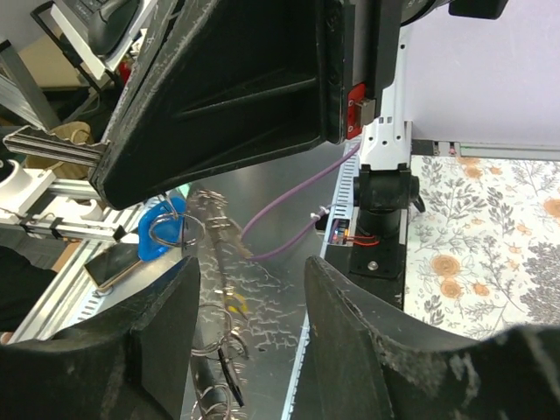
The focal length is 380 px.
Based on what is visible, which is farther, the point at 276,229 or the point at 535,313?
the point at 276,229

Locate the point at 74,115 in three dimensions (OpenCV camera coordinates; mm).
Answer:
(-1342, -621, 2380)

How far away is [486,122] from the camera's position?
79.0 centimetres

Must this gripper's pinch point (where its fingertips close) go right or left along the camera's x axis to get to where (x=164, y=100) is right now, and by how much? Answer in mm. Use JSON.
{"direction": "left", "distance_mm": 23}

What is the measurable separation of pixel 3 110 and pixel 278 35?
2749 millimetres

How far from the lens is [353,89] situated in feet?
0.42

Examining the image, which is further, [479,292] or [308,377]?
[479,292]

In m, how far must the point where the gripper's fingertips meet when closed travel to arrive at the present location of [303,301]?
0.43

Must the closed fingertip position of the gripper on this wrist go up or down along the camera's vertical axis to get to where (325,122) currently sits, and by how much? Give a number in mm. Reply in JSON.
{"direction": "up", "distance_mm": 50}

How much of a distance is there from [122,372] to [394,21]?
0.12m

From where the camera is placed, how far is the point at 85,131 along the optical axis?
6.455 ft

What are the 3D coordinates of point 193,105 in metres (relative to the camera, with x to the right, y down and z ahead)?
(-0.027, -0.033, 0.118)

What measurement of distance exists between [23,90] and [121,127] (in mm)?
2346

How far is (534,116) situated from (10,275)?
1137 mm

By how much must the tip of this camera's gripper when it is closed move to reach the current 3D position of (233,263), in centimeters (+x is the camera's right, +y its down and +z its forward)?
(-6.8, 7.0, 48.0)

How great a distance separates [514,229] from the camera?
2.004 ft

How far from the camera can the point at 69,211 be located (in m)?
0.78

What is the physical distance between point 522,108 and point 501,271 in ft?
1.21

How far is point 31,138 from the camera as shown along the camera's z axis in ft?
0.33

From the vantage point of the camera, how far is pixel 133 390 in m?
0.07

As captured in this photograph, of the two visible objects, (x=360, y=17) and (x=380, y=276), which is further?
(x=380, y=276)

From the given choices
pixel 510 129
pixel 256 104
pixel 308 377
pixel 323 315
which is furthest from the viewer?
pixel 510 129

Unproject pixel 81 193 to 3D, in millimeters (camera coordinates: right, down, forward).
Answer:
(-437, -36, 803)

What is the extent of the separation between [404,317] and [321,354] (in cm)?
3.6

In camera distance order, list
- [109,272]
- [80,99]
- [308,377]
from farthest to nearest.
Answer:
[80,99] → [109,272] → [308,377]

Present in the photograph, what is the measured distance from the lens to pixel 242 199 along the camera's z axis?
73.6cm

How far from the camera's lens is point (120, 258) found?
657 mm
